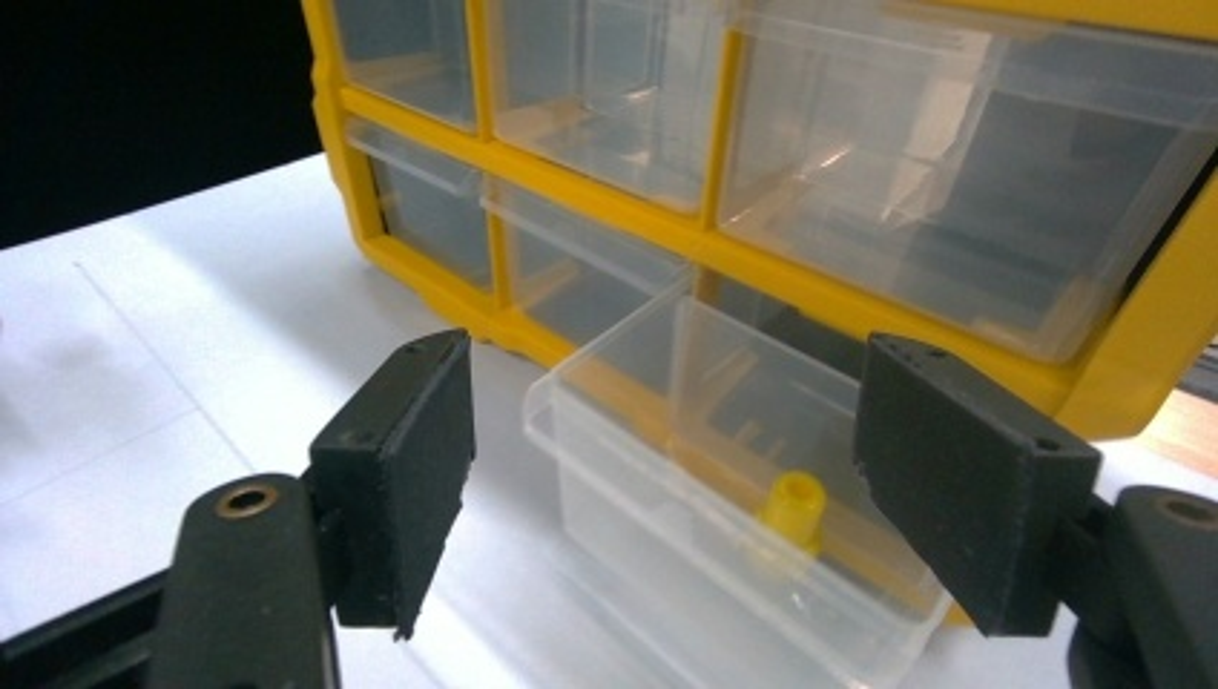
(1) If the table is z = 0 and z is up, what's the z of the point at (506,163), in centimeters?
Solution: Its height is 11.5cm.
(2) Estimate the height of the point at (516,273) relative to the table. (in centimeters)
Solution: Its height is 5.2cm.
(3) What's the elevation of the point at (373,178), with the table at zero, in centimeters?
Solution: Its height is 6.2cm.
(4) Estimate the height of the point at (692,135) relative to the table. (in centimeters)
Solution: Its height is 15.2cm.
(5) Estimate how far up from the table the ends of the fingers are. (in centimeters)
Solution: The tips are 15.7cm up.
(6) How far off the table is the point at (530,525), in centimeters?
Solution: Its height is 0.0cm.
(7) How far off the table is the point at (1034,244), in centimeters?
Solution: It's 15.3cm up.
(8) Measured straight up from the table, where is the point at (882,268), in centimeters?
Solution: Its height is 13.1cm.
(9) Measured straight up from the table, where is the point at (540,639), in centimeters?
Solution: It's 0.0cm up.
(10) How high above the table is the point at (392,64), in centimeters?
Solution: It's 13.9cm up.
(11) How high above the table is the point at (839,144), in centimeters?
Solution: It's 16.3cm up.
